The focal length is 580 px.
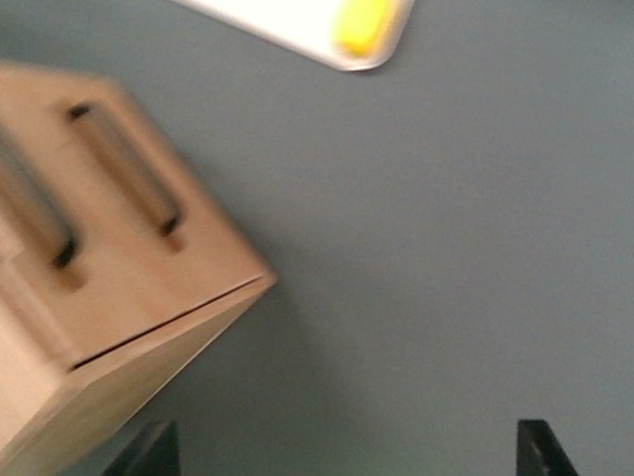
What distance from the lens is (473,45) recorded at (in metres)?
0.59

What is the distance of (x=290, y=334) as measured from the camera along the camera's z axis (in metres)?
0.73

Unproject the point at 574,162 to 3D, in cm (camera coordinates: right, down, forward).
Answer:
(26.7, -7.8, 57.1)

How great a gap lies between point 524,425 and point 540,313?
0.52 meters

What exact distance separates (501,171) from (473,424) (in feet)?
0.98

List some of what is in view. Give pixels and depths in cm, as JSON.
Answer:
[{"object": "cabinet", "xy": [57, 397], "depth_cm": 42.1}]

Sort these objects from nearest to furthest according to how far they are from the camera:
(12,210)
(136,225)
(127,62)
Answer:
(12,210) → (136,225) → (127,62)

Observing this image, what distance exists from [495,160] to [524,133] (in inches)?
1.59

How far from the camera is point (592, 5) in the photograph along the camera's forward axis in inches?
21.26

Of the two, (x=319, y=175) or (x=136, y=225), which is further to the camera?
(x=319, y=175)

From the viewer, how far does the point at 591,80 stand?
1.813ft

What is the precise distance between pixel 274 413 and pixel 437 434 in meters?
0.21

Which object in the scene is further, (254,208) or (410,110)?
(254,208)

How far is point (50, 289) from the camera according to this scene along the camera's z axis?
1.500 feet

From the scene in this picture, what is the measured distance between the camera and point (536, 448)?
118 millimetres

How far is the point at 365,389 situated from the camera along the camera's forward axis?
0.71 m

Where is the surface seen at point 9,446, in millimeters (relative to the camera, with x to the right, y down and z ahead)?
(-221, 151, 441)

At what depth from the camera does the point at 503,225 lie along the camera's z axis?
2.002 ft
